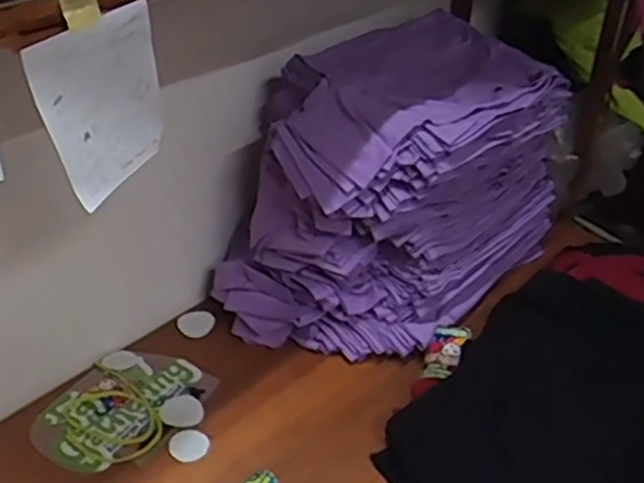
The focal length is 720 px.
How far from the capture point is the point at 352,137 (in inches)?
38.35

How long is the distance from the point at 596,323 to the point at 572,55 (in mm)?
683

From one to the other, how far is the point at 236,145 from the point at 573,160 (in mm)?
651

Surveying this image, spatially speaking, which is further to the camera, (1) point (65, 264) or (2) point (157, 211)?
(2) point (157, 211)

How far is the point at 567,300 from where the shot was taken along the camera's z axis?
1.158m

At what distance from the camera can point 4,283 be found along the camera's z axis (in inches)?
39.48

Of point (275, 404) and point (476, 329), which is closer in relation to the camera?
point (275, 404)

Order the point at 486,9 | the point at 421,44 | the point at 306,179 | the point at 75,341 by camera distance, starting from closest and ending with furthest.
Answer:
the point at 306,179 < the point at 75,341 < the point at 421,44 < the point at 486,9

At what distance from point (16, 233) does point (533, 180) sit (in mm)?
860

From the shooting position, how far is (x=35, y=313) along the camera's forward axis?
103.9 centimetres

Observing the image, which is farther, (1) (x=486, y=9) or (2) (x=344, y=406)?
(1) (x=486, y=9)

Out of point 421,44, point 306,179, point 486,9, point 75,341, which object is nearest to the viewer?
point 306,179

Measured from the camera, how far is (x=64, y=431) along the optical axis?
1.011 meters

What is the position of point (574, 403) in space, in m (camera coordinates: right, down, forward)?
(0.369, 0.236, 1.057)

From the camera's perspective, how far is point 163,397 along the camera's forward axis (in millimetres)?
1070

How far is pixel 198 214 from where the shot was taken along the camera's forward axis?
120.2 centimetres

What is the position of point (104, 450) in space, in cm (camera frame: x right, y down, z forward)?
(-30.2, 29.1, 98.8)

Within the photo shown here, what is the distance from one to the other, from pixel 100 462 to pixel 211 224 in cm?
43.1

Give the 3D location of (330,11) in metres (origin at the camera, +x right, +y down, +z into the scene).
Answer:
(0.015, -0.427, 1.345)

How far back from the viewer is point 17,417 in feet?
3.474

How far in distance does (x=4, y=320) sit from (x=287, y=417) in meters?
0.430

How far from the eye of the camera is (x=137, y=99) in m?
0.619

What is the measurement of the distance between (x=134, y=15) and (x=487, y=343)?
2.591 ft
